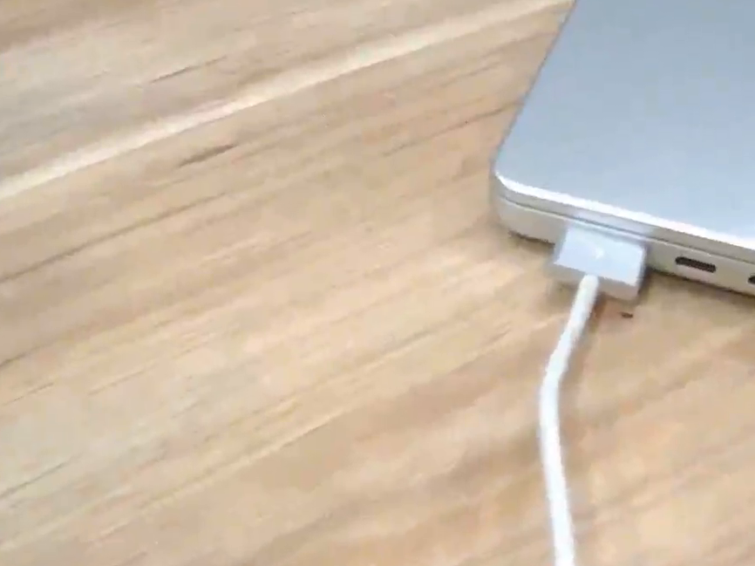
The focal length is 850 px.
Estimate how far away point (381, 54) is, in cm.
22.8
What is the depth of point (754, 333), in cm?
16.8
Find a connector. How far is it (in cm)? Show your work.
Pixel: (601, 254)
Edge pixels: (558, 246), (644, 274)
Apparent size = √((644 - 558)² + (274 - 246)²) = 90 px
Real size ≈ 1.8 cm
Distance = focal length × real size / apparent size = 850 × 1.8 / 90 = 17.0 cm
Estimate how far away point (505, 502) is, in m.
0.148
